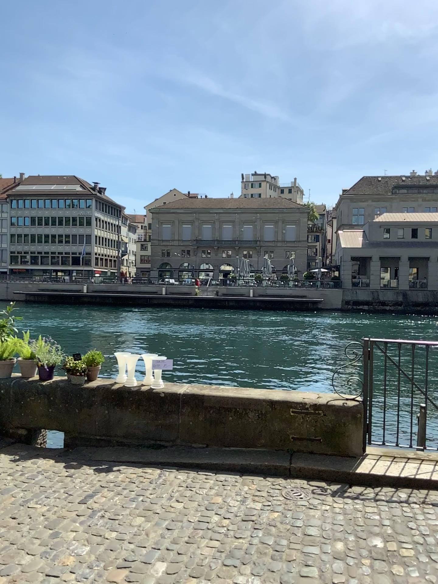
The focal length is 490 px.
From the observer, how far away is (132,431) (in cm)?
474

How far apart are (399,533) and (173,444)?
226 centimetres

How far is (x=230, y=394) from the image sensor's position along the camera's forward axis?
4605 millimetres

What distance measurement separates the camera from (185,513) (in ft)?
10.8

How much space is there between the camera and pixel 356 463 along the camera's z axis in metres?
4.23

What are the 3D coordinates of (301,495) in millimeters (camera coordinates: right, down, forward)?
(600, 1514, 3594)

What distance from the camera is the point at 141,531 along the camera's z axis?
120 inches

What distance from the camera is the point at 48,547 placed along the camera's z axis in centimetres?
280

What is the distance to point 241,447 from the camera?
4508mm

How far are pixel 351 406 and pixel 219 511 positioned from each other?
5.45 ft

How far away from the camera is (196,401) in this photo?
4648 millimetres

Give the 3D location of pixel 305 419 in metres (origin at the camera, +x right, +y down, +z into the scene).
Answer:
(0.78, 1.18, 4.43)

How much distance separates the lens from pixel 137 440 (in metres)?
4.72

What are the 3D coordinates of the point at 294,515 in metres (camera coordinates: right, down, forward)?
(0.50, 1.51, 3.26)
